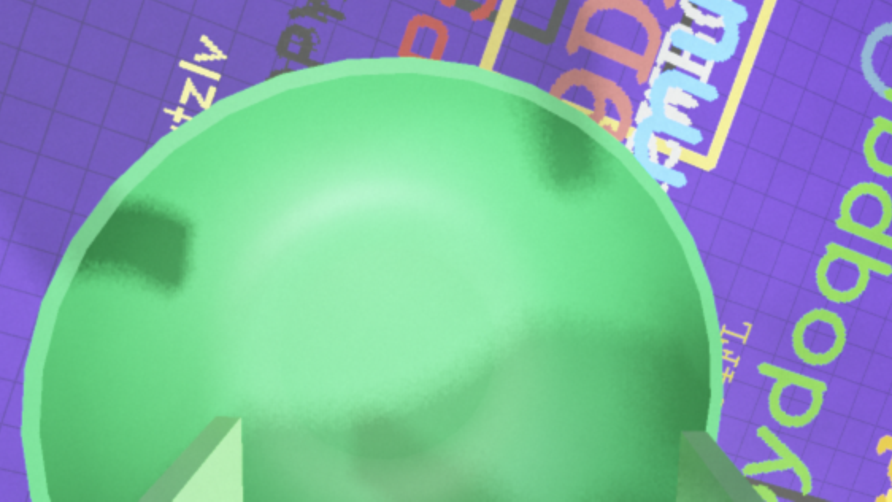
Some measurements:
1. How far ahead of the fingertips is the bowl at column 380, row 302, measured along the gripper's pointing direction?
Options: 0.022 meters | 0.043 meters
0.043 meters
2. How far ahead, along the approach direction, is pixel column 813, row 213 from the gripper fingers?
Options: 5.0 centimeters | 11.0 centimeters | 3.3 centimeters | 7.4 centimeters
7.4 centimeters
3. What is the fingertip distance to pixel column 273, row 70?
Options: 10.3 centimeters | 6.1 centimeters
10.3 centimeters
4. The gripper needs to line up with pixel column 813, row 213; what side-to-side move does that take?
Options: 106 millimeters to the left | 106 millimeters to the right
106 millimeters to the right
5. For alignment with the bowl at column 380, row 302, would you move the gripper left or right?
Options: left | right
left
